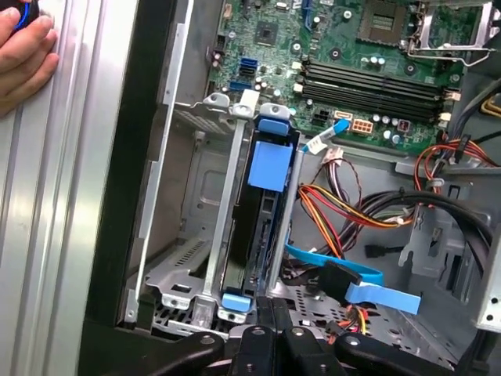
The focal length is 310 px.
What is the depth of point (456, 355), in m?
0.223
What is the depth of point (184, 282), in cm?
21.0
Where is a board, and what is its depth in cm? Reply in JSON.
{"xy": [260, 31], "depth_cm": 30.9}
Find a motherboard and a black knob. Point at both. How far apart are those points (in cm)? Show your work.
Motherboard: at (329, 59), depth ~ 30.7 cm
Black knob: at (27, 15), depth ~ 31.6 cm
Gap in the image plane ~ 31.4 cm
Depth gap = 31.6 - 30.7 = 0.9 cm
Distance = sqrt(gap in the image plane**2 + depth gap**2) = sqrt(31.4**2 + 0.9**2) = 31.4 cm
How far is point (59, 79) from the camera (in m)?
0.347
